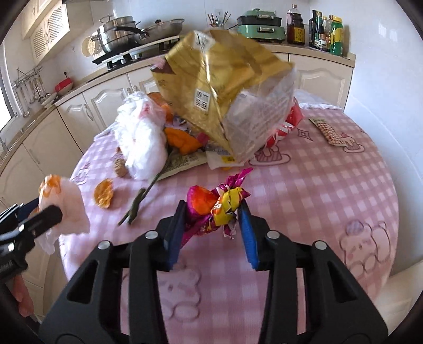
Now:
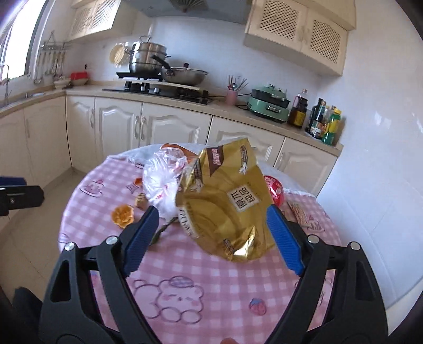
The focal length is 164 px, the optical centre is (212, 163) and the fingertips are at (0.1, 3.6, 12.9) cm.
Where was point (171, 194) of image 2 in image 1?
[141, 147]
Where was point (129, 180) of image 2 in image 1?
[113, 151]
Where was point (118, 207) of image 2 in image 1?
[98, 185]
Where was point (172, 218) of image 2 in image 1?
[154, 177]
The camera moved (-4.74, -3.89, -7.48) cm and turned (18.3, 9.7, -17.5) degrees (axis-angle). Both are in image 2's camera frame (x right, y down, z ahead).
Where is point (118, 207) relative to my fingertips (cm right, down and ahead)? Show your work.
Match in image 1: (98, 185)
Lens distortion: too large to triangulate
Depth by eye: about 21.7 cm
Right of the camera: about -14.7 cm
Down from the camera: about 6.9 cm
Offset = (right, down, depth) - fingertips = (-14.7, 6.9, 21.7) - (0.1, 3.6, 12.9) = (-14.8, 3.3, 8.8) cm
Is that point where the fingertips would close? no
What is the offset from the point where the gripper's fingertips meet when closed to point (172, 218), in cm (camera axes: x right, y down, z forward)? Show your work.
Match in image 1: (154, 177)
Lens distortion: small
Corrected for the turn = (154, 177) rotated by (-18.3, -9.7, 17.5) degrees = (105, 210)
Shift in x = 105 - 172 = -67 px
Pixels from centre = 105 - 212 = -107 px
Depth = (focal length * move right - pixels from centre * move ahead) / shift = (164 * (-4.74) - (-107) * (-7.48)) / (-67) = (-777.36 - 800.36) / (-67) = -1577.72 / (-67) = 23.5 cm
Right of the camera: about -6.2 cm
Down from the camera: about 8.5 cm
Offset = (right, down, depth) - fingertips = (-6.2, 8.5, 23.5) - (0.1, 3.6, 12.9) = (-6.3, 4.9, 10.6) cm
Is that point where the fingertips would close? no
